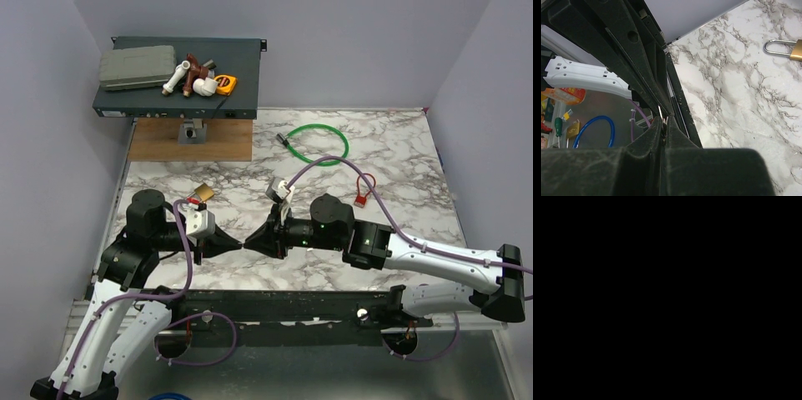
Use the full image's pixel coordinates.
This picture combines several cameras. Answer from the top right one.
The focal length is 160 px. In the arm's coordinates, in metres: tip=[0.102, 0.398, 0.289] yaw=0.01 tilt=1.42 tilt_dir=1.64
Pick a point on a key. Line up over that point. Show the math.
Key: pixel (660, 112)
Spot straight below the gripper: (718, 163)
Gap right in the picture ~ -0.005 m
Gap up in the picture ~ 0.008 m
Picture right, in the arm's axes = (cos(yaw), sin(yaw)) = (cos(0.01), sin(0.01)) = (1.000, 0.010)
Picture up, in the arm's axes = (-sin(yaw), cos(yaw)) = (-0.010, 1.000)
Move = gap right * picture right + gap up * picture up = -0.005 * (1.000, 0.010) + 0.008 * (-0.010, 1.000) = (-0.005, 0.008) m
Target = tip + move = (0.102, 0.398) + (-0.005, 0.008) = (0.097, 0.406) m
Length of the move = sqrt((-0.005)**2 + 0.008**2) = 0.009 m
Lined up before moving (within 0.02 m)? 0.009 < 0.02, so yes
